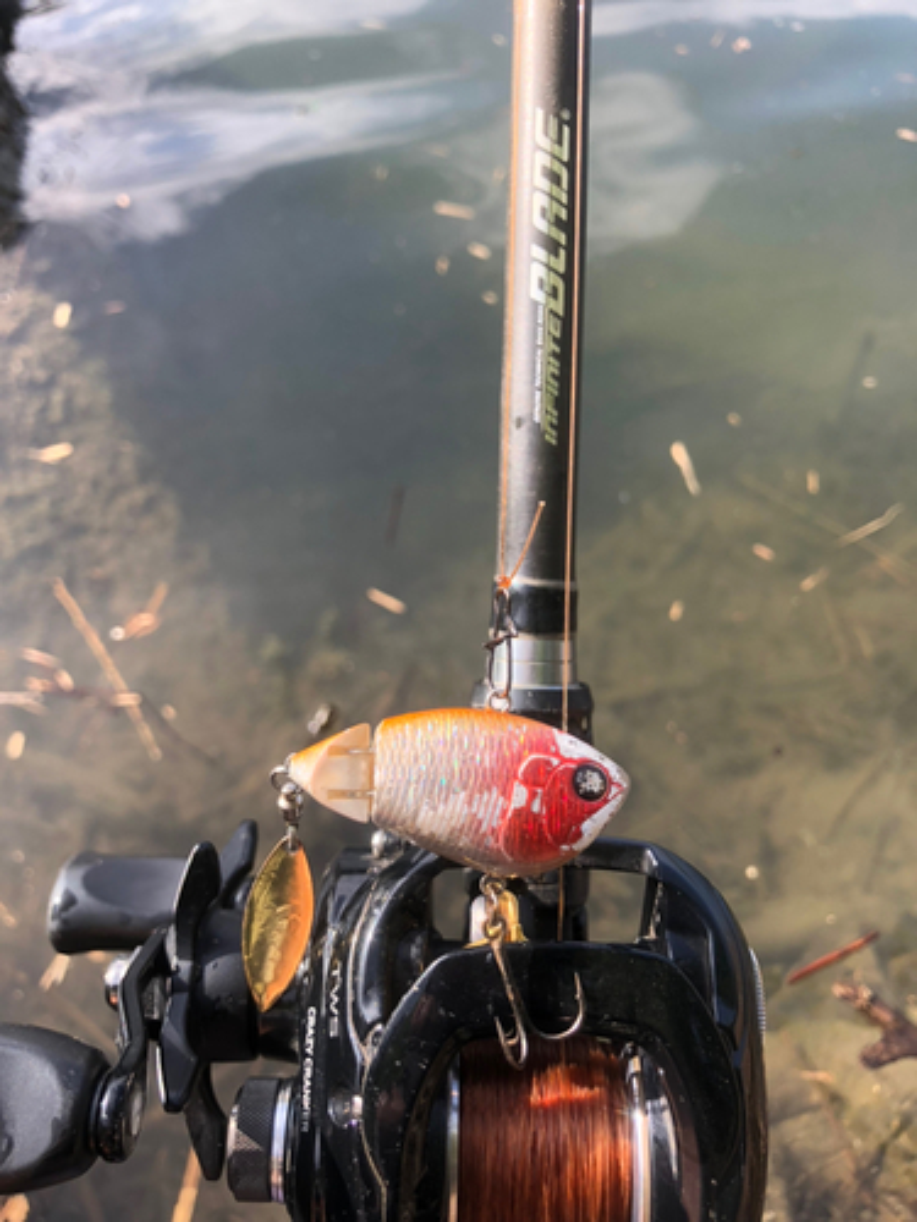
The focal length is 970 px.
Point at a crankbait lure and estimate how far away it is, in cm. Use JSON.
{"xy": [434, 807], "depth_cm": 11.3}
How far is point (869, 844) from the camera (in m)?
0.227
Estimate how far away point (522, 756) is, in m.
0.114
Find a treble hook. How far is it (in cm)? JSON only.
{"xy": [514, 998], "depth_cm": 11.8}
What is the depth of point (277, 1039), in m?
0.151
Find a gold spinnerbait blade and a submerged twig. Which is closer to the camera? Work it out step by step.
Gold spinnerbait blade: at (277, 922), depth ≈ 13.7 cm
Submerged twig: at (106, 665), depth ≈ 24.0 cm
Compare the depths: 13.7 < 24.0
Closer: gold spinnerbait blade
